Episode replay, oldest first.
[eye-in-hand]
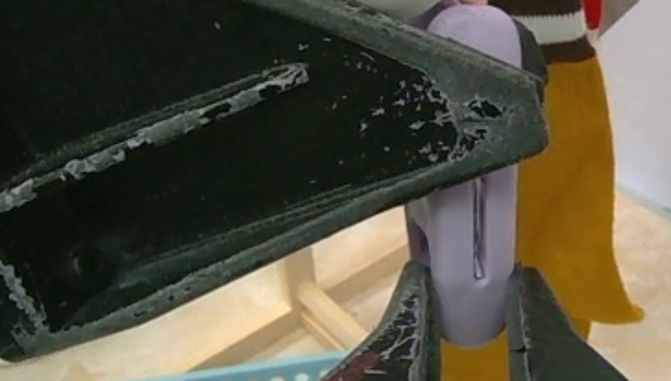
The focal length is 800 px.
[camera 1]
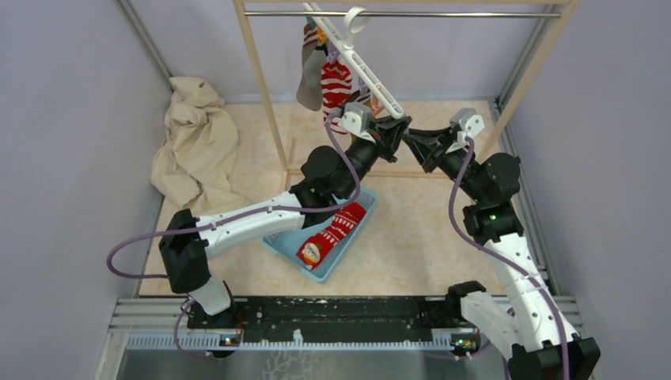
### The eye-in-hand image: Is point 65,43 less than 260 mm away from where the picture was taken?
Yep

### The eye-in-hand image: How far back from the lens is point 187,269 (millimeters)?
126 mm

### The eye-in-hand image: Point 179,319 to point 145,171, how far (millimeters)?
556 mm

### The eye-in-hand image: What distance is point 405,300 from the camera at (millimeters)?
121 mm

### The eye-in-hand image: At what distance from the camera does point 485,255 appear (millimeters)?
129 mm

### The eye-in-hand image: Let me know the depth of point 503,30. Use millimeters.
123 mm

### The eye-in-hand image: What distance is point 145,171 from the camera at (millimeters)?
122 mm

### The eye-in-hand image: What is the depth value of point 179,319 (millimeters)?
662 mm

